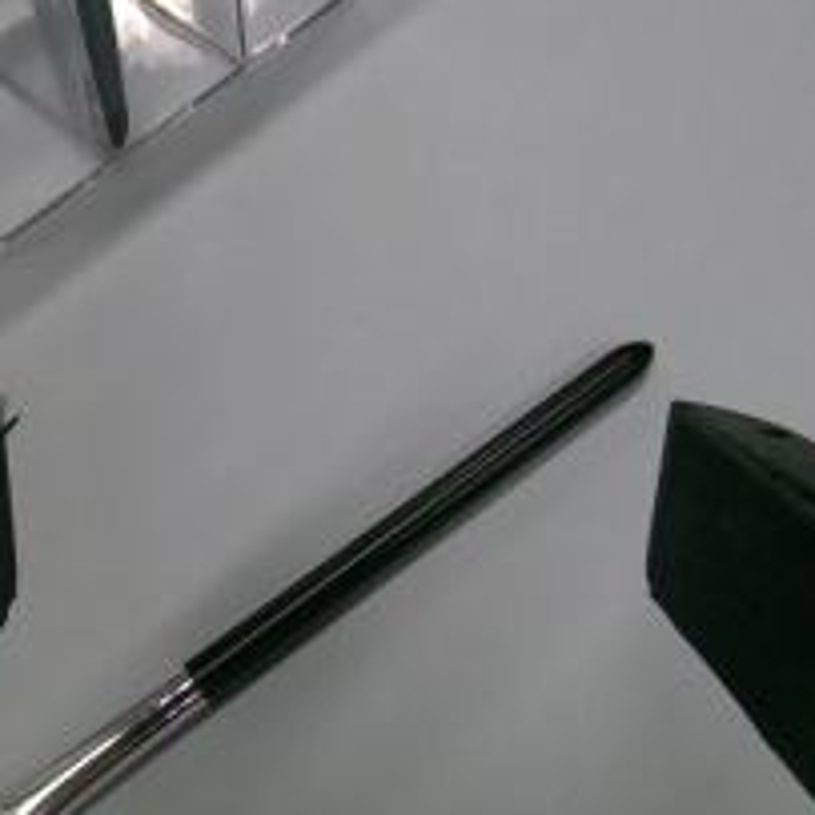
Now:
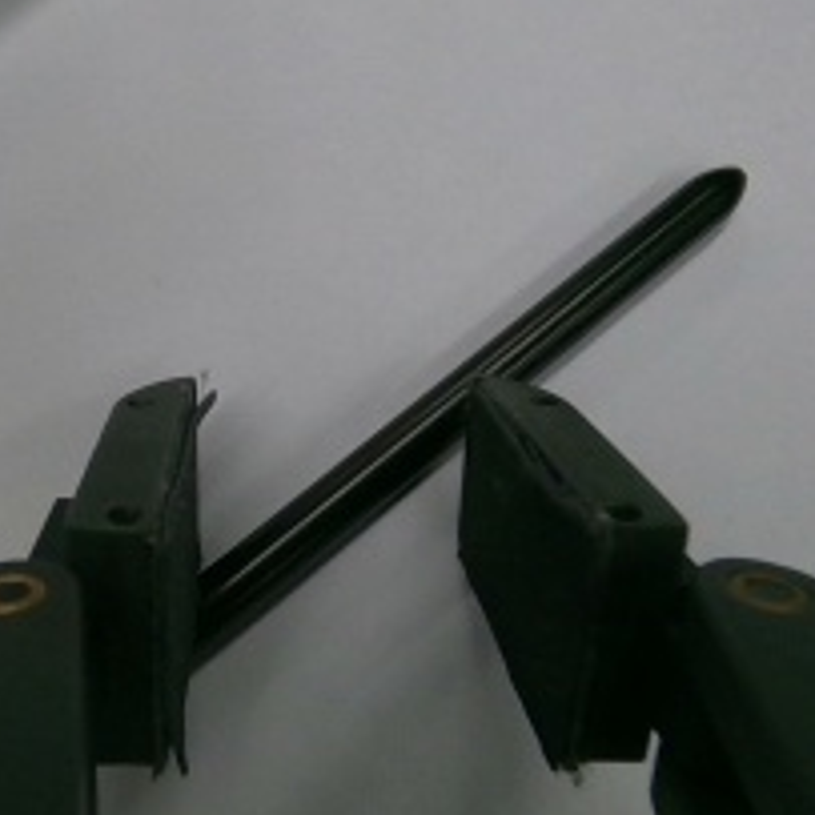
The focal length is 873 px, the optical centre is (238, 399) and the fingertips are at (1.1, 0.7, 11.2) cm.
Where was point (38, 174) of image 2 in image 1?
[136, 346]
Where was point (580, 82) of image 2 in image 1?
[531, 278]
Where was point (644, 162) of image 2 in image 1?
[578, 336]
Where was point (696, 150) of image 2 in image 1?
[619, 327]
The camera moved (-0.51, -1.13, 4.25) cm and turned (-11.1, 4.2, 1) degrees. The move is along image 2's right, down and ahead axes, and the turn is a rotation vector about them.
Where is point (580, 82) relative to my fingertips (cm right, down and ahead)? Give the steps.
Same point in image 1: (531, 278)
Lens distortion: small
With the camera's turn undone = (531, 278) rotated by (11.1, -4.2, -1) degrees = (470, 98)
Disparity in x = 470 - 580 = -110 px
Pixels from centre = 470 - 238 = 232 px
Depth = (focal length * move right - pixels from centre * move ahead) / disparity = (873 * (-0.51) - 232 * 4.25) / (-110) = (-445.23 - 986) / (-110) = -1431.23 / (-110) = 13.0 cm
Right of the camera = (x - centre x) * depth / focal length = (580 - 238) * 13.0 / 873 = 5.1 cm
Down from the camera = (y - centre y) * depth / focal length = (82 - 399) * 13.0 / 873 = -4.7 cm
From the fingertips = (right, down, depth) - fingertips = (5.1, -4.7, 13.0) - (1.1, 0.7, 11.2) = (4.0, -5.4, 1.8) cm
If I closed now, would that point be between the fingertips? no
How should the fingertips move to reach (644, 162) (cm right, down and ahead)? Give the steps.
Same point in image 1: (578, 336)
Lens distortion: small
With the camera's turn undone = (578, 336) rotated by (11.1, -4.2, -1) degrees = (513, 160)
Disparity in x = 513 - 644 = -131 px
Pixels from centre = 513 - 238 = 275 px
Depth = (focal length * move right - pixels from centre * move ahead) / disparity = (873 * (-0.51) - 275 * 4.25) / (-131) = (-445.23 - 1168.75) / (-131) = -1613.98 / (-131) = 12.3 cm
Right of the camera = (x - centre x) * depth / focal length = (644 - 238) * 12.3 / 873 = 5.7 cm
Down from the camera = (y - centre y) * depth / focal length = (162 - 399) * 12.3 / 873 = -3.3 cm
From the fingertips = (right, down, depth) - fingertips = (5.7, -3.3, 12.3) - (1.1, 0.7, 11.2) = (4.6, -4.0, 1.1) cm
If I closed now, would that point be between the fingertips? no
